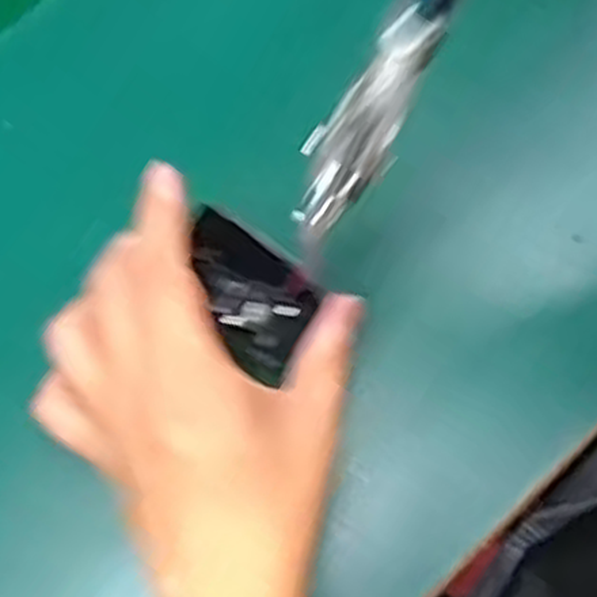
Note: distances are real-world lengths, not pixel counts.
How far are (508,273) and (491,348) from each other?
0.049m

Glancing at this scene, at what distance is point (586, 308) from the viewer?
0.561 m

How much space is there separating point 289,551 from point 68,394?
0.350 ft

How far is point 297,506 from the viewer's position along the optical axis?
0.357 m

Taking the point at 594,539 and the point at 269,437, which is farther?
the point at 594,539

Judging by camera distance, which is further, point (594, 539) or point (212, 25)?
point (212, 25)

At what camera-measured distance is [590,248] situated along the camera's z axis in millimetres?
547

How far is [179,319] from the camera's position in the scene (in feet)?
1.136

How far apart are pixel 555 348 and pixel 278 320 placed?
0.235 m

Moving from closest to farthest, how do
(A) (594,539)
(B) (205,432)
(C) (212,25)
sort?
(B) (205,432) → (A) (594,539) → (C) (212,25)

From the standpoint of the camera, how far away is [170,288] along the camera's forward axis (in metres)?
0.349

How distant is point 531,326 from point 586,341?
0.033 m

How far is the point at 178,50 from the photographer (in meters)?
0.536

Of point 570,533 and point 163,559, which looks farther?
point 570,533

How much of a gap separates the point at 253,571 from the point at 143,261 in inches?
4.76

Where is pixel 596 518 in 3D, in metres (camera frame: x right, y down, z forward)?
(0.154, 0.114, 0.497)

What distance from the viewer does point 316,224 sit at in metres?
0.305

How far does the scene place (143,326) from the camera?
13.86 inches

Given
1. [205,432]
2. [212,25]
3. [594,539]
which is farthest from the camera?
[212,25]

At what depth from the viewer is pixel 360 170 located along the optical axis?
12.05 inches

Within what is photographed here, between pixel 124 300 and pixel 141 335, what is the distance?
0.055 feet

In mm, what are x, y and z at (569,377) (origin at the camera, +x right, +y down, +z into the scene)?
(163, 47, 575)

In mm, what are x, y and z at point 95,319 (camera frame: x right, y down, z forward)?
(-78, 8, 364)
